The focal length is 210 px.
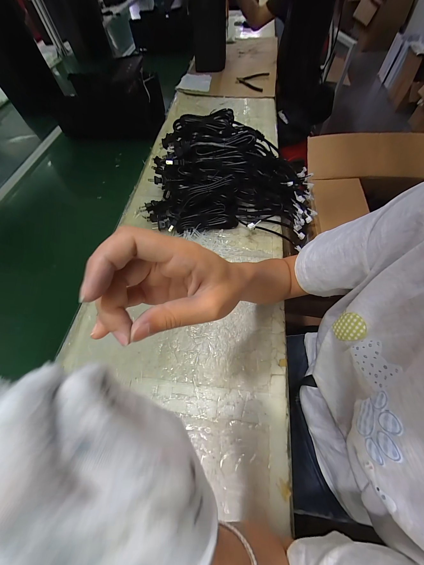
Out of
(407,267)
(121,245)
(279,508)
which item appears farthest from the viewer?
(279,508)

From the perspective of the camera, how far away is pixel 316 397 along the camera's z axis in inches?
16.54

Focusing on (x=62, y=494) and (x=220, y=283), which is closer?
(x=62, y=494)

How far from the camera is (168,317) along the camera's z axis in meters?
0.14

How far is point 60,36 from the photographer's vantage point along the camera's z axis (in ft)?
3.92

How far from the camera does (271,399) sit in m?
0.35

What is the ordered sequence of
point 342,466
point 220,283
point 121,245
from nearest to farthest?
point 121,245 → point 220,283 → point 342,466

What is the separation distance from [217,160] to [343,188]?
0.47 m

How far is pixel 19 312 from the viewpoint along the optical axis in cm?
64.0

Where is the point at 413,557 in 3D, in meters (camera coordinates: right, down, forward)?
(0.160, 0.219, 0.169)

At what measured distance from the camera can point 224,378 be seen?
0.37 metres

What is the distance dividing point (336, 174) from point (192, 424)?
92.0 cm

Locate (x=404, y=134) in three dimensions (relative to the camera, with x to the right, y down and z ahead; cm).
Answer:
(62.9, -48.4, 69.4)

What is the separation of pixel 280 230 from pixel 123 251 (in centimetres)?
48.4

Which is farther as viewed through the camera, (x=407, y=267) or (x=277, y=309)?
(x=277, y=309)

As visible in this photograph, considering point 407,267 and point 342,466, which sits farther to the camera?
point 342,466

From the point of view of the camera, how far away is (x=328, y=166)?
782 mm

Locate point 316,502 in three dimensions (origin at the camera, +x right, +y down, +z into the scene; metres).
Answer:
(0.209, 0.441, 0.426)

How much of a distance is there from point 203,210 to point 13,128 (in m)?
1.22

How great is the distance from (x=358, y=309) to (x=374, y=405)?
0.362ft

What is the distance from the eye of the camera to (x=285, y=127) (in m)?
1.14

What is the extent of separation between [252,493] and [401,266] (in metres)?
0.35

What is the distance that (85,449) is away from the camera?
2.74 inches
